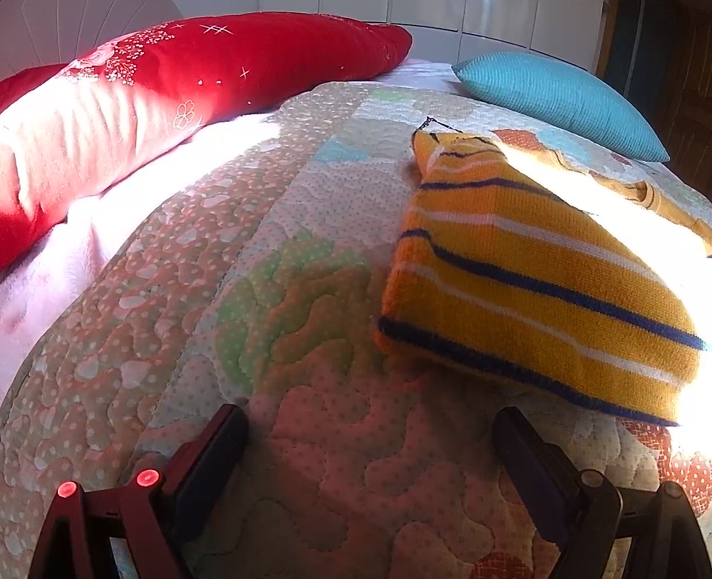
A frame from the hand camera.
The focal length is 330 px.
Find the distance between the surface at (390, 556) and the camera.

around 7.0 centimeters

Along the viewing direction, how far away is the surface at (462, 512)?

around 8.0 centimeters

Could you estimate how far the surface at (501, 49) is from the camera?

around 143.3 centimeters

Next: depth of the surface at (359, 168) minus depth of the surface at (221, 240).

around 6.9 centimeters

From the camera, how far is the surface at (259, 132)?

around 30.2 centimeters

